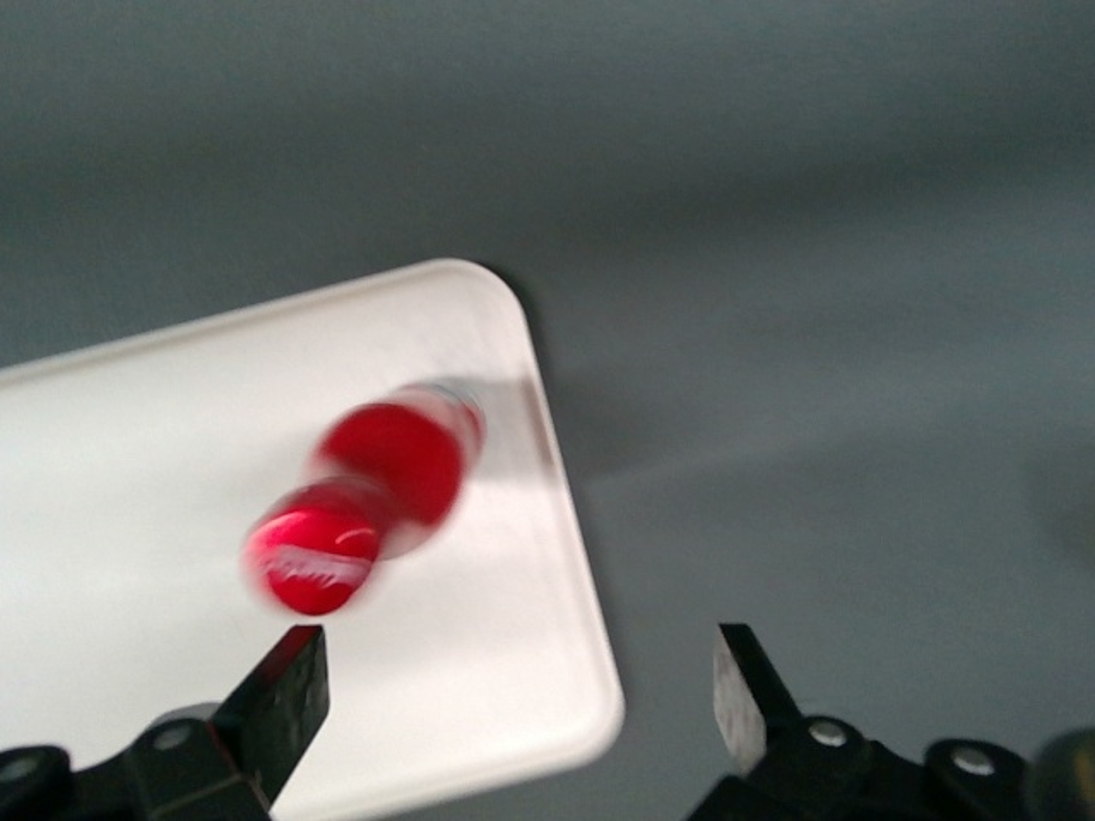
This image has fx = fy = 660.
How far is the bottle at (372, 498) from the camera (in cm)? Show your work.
Actual span ≈ 4.6 cm
Edges: (313, 453), (425, 539)
Span in the image = √((425 - 313)² + (539 - 453)²) = 141 px
Depth = focal length · actual span / span in the image = 660 · 4.6 / 141 = 21.5 cm
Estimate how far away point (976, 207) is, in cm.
32.1
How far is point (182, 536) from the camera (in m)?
0.320
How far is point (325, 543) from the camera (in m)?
0.171
